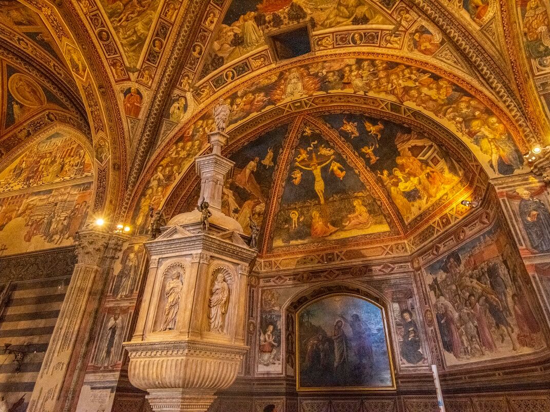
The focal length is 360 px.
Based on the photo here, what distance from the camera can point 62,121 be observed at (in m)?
12.4

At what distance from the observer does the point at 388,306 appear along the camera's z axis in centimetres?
988

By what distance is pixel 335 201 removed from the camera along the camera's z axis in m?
11.6

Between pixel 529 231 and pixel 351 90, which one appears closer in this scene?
pixel 529 231

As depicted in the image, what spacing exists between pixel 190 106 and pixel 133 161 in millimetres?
2095

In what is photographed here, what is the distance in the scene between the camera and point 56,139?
12.6m

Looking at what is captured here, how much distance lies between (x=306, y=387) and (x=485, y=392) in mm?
4639

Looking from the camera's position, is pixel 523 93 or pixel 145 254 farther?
pixel 145 254

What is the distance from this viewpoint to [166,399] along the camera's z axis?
12.8 ft

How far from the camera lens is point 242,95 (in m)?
9.82

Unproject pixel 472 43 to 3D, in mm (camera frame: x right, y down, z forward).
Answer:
(4076, -3367, 7334)

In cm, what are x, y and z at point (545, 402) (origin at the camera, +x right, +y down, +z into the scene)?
(444, 323, 580)

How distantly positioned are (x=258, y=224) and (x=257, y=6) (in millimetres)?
6141

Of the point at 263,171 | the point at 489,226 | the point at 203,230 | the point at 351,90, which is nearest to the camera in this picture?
the point at 203,230

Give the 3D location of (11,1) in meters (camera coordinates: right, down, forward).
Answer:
(-6.69, -5.20, 9.32)

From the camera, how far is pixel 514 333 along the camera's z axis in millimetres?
6659

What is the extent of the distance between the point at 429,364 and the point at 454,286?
2.15 metres

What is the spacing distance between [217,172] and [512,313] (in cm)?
610

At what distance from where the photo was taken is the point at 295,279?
36.4 ft

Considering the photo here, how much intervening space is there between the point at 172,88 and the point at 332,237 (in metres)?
6.31

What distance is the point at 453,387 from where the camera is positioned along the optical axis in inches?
316

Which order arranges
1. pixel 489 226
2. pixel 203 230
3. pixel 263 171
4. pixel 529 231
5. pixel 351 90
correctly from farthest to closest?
pixel 263 171
pixel 351 90
pixel 489 226
pixel 529 231
pixel 203 230

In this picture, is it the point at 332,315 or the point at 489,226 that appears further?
the point at 332,315
